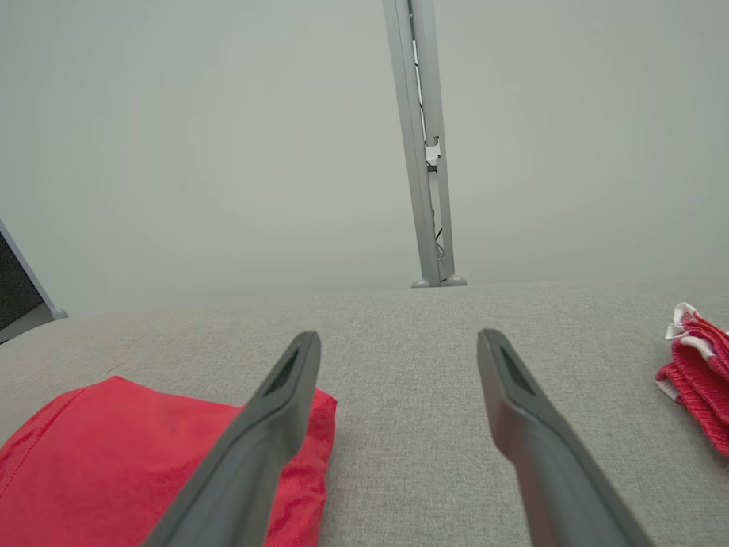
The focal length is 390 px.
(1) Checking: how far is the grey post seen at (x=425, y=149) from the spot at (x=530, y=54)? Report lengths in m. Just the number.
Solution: 0.210
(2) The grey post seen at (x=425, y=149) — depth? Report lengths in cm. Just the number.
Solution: 69.9
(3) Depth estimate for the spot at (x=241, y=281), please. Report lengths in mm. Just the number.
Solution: 899
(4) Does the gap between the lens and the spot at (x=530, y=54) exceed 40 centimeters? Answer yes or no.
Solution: yes
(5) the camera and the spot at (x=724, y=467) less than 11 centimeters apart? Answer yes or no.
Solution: no
